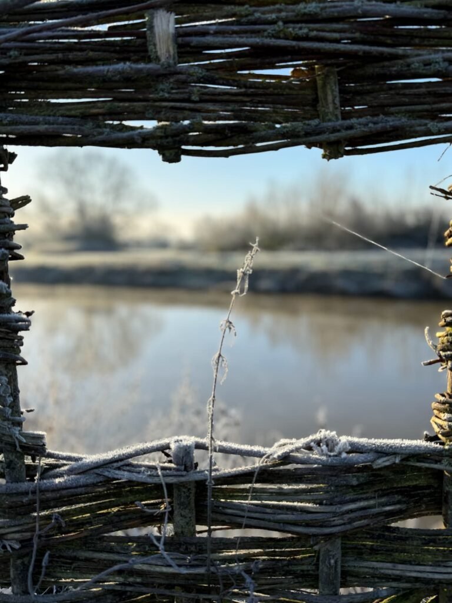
Input: Which is the bigger of the two objects in reality, the thin bare twig @ <216, 367> or the vertical wooden stake @ <162, 56>? Tell me briefly.
Output: Looks like the thin bare twig.
Input: How about the vertical wooden stake @ <162, 56>, does it exceed 0.017 meters across? True or false?
Output: true
Input: The thin bare twig @ <216, 367> to the vertical wooden stake @ <162, 56>, how far? Answer in a sentence.
Output: I'd say 0.50 meters.
Input: Camera-to-thin bare twig @ <216, 367> range? Tell me briefly.
Output: Somewhere near 1.46 meters.
